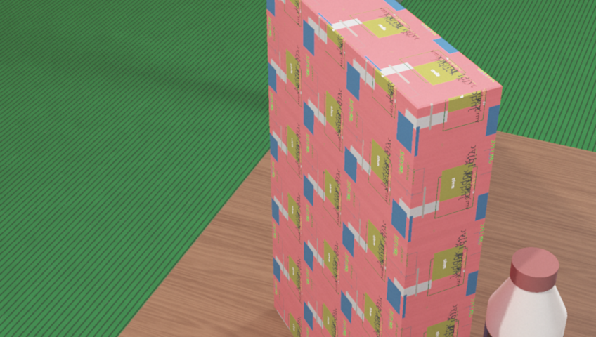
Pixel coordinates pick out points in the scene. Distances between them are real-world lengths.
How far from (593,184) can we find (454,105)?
484mm

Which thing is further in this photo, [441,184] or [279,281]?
[279,281]

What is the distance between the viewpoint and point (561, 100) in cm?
269.5

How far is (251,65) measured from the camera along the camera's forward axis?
2857 mm

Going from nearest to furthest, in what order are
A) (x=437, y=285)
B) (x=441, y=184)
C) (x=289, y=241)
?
(x=441, y=184) → (x=437, y=285) → (x=289, y=241)

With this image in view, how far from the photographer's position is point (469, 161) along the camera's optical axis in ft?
1.790

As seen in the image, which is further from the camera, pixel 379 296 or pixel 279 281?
pixel 279 281

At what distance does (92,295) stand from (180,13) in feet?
4.211

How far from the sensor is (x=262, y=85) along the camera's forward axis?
276.8cm

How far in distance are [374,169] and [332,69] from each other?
0.066 m

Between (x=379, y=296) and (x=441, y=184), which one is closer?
(x=441, y=184)

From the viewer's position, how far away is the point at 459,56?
55.1cm

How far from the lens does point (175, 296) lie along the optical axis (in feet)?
2.729

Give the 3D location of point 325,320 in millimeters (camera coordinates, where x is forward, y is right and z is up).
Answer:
(715, 20, -108)

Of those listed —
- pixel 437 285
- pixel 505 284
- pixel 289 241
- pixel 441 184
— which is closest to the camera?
pixel 441 184

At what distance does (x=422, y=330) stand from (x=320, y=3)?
20.6cm

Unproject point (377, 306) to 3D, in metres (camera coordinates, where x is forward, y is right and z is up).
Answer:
(0.621, 0.049, -0.085)

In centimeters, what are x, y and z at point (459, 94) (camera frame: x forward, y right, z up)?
(51.8, 8.3, 3.8)

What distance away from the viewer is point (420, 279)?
1.906ft

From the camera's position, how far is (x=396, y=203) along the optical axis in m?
0.559

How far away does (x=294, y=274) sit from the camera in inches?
29.66

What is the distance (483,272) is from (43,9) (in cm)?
255.6

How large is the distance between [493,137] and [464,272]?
0.094m
